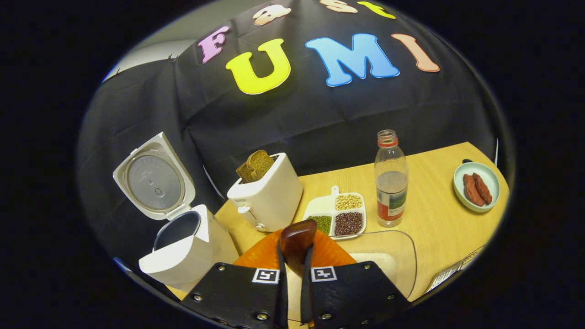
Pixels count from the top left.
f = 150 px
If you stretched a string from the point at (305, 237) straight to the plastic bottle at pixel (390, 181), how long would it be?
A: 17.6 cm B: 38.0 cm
A
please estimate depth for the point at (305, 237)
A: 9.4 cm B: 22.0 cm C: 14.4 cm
A
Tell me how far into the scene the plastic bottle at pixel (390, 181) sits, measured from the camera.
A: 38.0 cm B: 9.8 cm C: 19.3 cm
C
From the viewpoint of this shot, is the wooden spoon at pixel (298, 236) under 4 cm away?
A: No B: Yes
A
